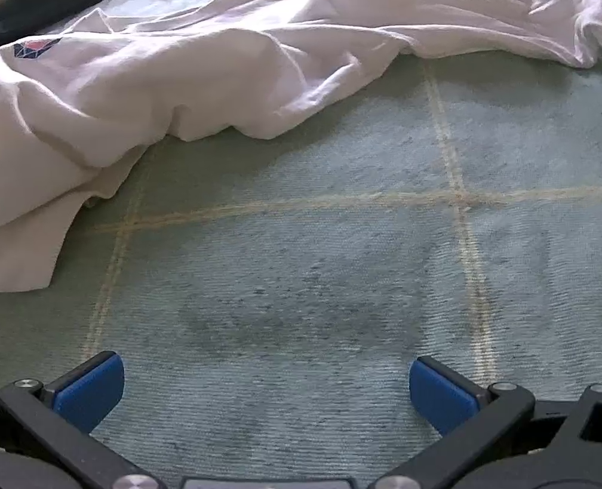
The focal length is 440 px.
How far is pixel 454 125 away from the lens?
0.222 meters

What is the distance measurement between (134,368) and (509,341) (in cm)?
14.7

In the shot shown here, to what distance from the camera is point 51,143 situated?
17.2cm

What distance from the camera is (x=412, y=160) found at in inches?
8.26

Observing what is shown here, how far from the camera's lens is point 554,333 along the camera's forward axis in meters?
0.151

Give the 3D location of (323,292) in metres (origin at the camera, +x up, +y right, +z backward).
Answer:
(-0.019, 0.009, -0.174)

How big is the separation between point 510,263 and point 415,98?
0.380ft

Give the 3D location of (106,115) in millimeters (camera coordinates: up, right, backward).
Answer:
(62, -92, -190)

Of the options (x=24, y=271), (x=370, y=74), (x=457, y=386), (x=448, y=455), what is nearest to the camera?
(x=448, y=455)

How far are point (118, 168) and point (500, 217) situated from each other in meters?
0.195

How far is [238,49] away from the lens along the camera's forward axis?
0.212m

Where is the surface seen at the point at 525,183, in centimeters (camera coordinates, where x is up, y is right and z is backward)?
(3.0, 11.0, -19.5)

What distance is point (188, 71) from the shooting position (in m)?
0.203

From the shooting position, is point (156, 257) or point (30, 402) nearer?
point (30, 402)

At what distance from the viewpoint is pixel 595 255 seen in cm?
16.7

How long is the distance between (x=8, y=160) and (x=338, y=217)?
150 millimetres

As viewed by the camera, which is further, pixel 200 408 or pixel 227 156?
pixel 227 156

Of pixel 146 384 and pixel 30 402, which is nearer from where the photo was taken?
pixel 30 402

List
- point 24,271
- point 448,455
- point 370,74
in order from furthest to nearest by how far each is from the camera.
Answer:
1. point 370,74
2. point 24,271
3. point 448,455

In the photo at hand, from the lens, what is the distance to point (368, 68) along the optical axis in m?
0.246

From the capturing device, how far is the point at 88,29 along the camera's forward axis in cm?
38.3

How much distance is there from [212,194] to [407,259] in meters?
0.097

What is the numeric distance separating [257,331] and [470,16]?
0.868 ft
